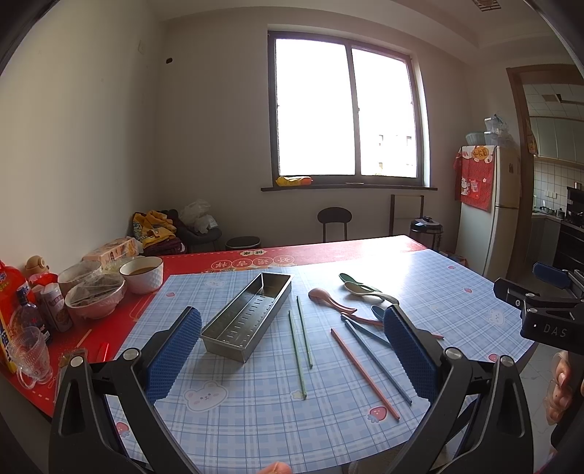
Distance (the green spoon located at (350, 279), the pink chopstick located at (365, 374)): 317 mm
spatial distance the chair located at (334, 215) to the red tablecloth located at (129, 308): 1385 mm
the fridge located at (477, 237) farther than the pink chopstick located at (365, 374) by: 1173 mm
